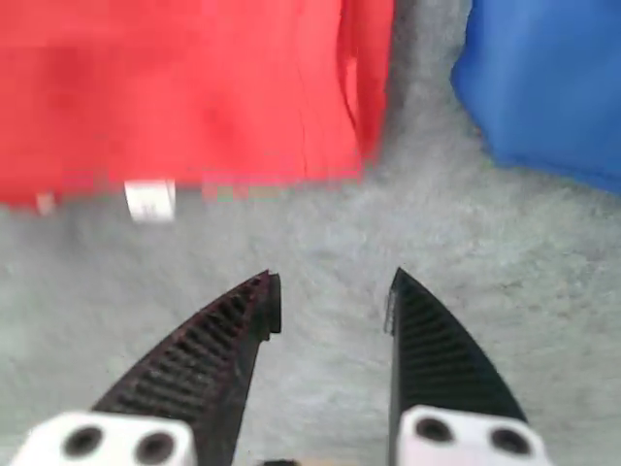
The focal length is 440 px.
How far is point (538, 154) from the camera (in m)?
0.118
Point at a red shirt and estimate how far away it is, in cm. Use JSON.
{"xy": [195, 87], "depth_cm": 14.0}
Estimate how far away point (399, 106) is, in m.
0.149
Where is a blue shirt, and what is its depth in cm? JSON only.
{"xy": [553, 87], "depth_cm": 11.1}
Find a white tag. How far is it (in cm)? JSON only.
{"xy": [150, 200], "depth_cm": 16.9}
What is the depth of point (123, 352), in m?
0.202
